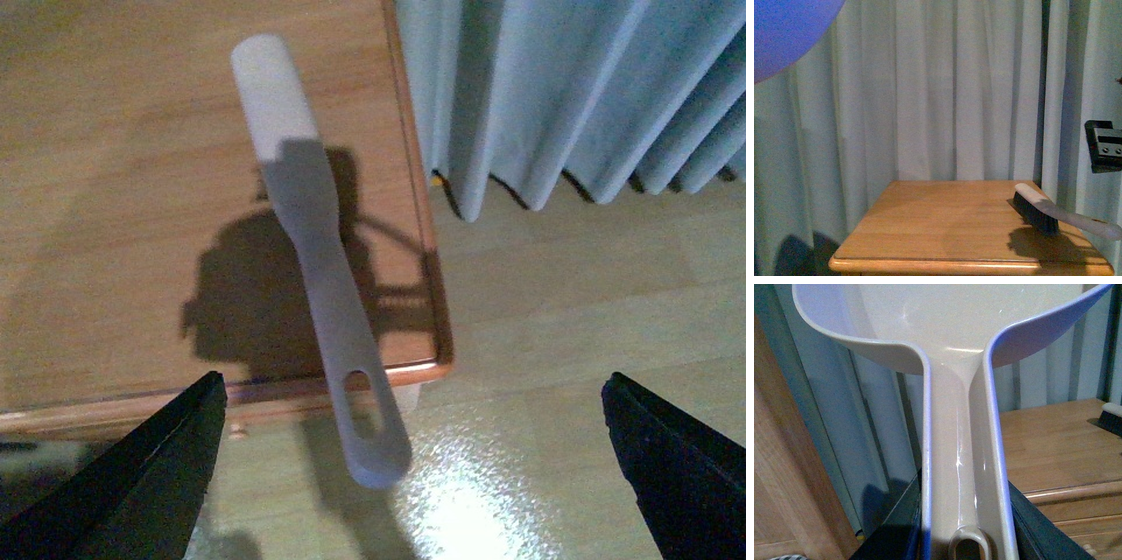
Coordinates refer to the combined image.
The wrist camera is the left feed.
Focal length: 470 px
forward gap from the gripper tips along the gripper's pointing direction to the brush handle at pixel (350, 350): 0.080 meters
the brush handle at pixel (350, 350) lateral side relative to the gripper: left
